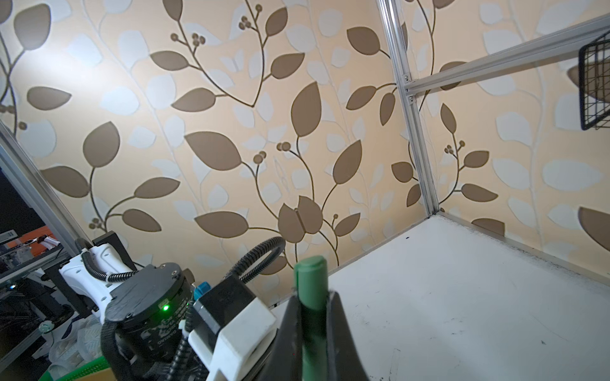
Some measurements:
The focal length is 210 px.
Is the separation between the surface at (x=421, y=183) and the camera under 40 centimeters?
A. Yes
B. No
B.
What's the range from the camera to the surface at (x=242, y=50)?
A. 91.1 centimeters
B. 57.8 centimeters
B.
The surface at (x=552, y=196) nearer to the lens than the surface at (x=321, y=140)?
A. Yes
B. No
A.
Which is the more faraway one, the surface at (x=318, y=278) or the surface at (x=439, y=245)?
A. the surface at (x=318, y=278)
B. the surface at (x=439, y=245)
B.
i need the depth for the surface at (x=165, y=344)
A. 25.3 centimeters
B. 18.0 centimeters
C. 12.8 centimeters
D. 9.2 centimeters
B.
